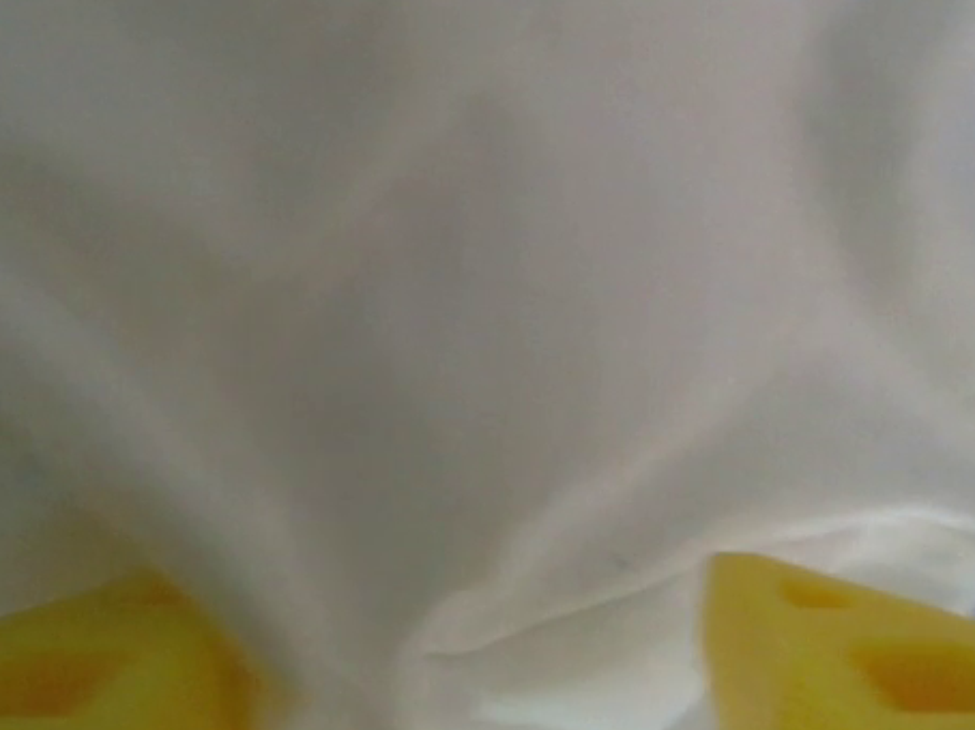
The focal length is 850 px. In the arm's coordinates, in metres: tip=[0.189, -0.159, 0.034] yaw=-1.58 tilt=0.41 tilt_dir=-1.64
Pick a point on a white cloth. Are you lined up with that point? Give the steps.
White cloth: at (458, 196)
Where the gripper would land: (449, 537)
Error right in the picture: about 0.007 m
Error up in the picture: about 0.038 m
Picture right, in the arm's axes = (cos(yaw), sin(yaw)) = (cos(-1.58), sin(-1.58)) = (-0.009, -1.000)
Picture up, in the arm's axes = (-sin(yaw), cos(yaw)) = (1.000, -0.009)
Move = error right * picture right + error up * picture up = 0.007 * (-0.009, -1.000) + 0.038 * (1.000, -0.009) = (0.038, -0.007) m
Goal = tip + move = (0.189, -0.159) + (0.038, -0.007) = (0.227, -0.166) m
Distance to move = sqrt(0.038^2 + (-0.007)^2) = 0.039 m
Lined up (within 0.02 m)? 0.039 >= 0.02, so no
